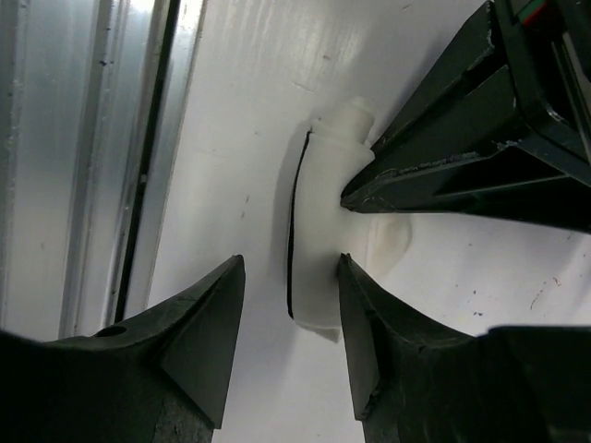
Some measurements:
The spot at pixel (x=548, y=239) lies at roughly 0.20 m from the camera.
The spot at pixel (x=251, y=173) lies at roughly 0.16 m from the camera.
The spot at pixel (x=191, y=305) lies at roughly 0.09 m from the camera.
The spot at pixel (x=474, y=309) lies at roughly 0.21 m from the camera.
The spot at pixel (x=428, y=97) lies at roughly 0.12 m from the camera.
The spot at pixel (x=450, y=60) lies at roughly 0.11 m from the camera.
